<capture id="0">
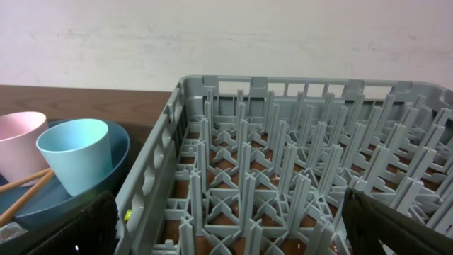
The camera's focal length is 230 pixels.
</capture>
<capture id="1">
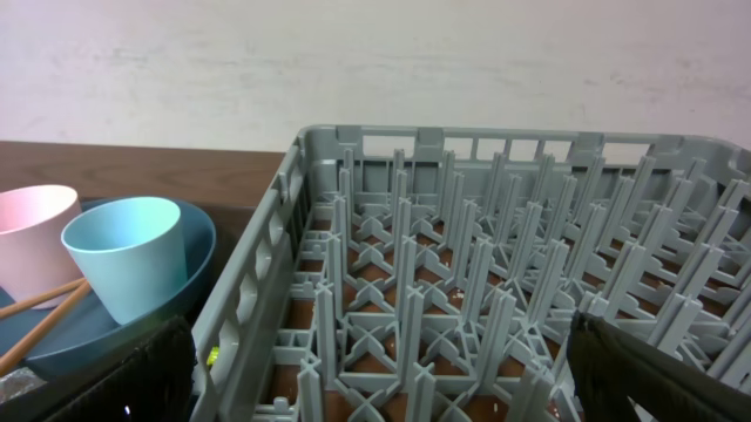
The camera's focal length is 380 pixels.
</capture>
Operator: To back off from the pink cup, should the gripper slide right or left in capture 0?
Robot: right
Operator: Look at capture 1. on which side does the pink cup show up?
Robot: left
